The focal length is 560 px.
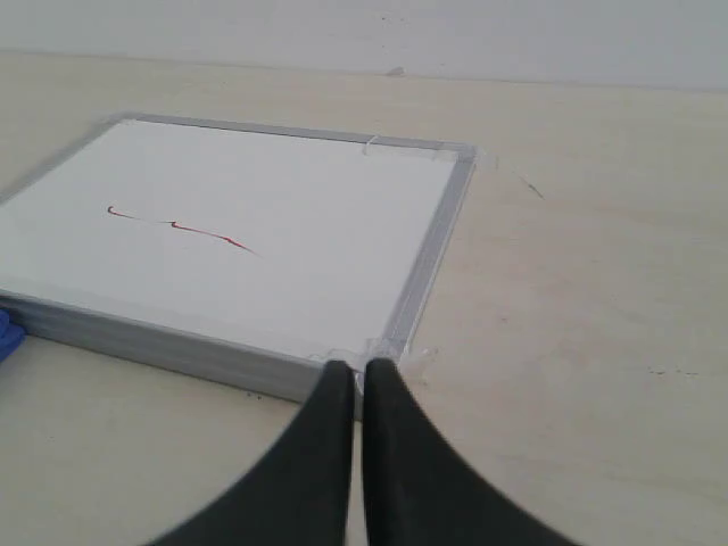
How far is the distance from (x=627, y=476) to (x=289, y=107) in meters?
0.503

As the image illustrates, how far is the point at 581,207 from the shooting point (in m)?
0.442

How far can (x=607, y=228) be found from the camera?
0.420 metres

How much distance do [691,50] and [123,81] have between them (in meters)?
0.666

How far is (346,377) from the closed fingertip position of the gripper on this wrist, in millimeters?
17

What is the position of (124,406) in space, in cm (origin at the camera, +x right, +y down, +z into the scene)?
(-13.7, 9.1, 32.5)

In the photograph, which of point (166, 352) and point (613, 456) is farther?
point (166, 352)

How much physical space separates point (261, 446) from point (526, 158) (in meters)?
0.346

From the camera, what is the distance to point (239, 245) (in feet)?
1.422

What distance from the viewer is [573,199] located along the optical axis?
0.451 metres

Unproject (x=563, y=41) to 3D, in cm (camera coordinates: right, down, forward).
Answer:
(21.5, -22.1, 60.3)

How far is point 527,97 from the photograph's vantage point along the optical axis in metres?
0.611

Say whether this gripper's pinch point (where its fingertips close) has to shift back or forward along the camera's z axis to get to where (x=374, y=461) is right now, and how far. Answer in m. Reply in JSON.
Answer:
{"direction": "back", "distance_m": 0.034}

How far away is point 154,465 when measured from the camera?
294 mm

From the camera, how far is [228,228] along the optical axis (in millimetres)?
454

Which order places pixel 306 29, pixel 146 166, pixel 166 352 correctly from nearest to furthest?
pixel 166 352 < pixel 146 166 < pixel 306 29

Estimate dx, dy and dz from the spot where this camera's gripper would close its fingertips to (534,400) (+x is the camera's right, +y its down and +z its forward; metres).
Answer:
(0.093, 0.050, 0.185)

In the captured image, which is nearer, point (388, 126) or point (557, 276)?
point (557, 276)

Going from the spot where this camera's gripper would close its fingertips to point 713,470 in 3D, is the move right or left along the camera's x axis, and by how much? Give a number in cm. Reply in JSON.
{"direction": "right", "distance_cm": 16.7}

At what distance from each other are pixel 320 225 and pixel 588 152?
254 mm

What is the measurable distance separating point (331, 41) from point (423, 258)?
1.301ft

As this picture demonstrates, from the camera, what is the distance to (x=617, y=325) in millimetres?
343

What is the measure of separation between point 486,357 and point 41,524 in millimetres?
245

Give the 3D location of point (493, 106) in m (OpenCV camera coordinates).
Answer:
(0.140, -0.153, 0.603)

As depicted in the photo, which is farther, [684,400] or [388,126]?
[388,126]

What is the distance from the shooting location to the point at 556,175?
1.581 feet

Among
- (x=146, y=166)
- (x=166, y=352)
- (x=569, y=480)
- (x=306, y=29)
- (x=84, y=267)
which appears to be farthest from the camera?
(x=306, y=29)
